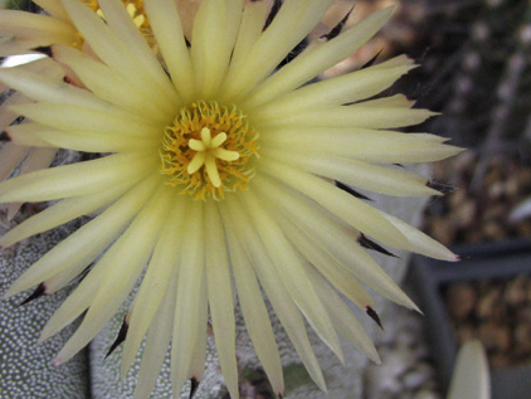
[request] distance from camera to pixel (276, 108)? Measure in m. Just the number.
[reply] 0.129
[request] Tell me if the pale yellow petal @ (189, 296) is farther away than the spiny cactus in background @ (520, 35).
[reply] no
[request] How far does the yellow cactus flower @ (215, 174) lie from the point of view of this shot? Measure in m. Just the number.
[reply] 0.128
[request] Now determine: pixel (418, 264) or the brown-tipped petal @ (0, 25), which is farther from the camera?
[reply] pixel (418, 264)
